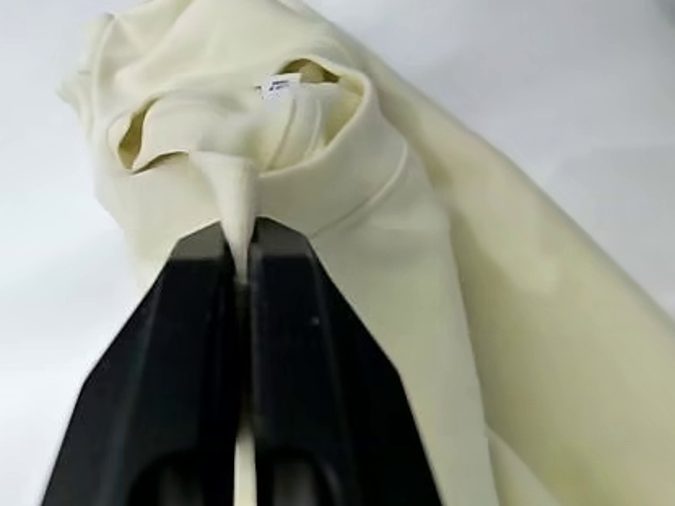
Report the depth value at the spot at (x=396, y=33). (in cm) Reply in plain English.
About 22 centimeters from the camera.
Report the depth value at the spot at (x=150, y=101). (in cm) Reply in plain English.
About 22 centimeters from the camera.
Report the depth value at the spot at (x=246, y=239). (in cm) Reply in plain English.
About 8 centimeters from the camera.
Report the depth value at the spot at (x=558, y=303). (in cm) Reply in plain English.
About 14 centimeters from the camera.
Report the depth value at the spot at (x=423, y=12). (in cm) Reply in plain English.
About 22 centimeters from the camera.
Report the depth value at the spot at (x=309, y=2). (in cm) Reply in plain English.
About 26 centimeters from the camera.
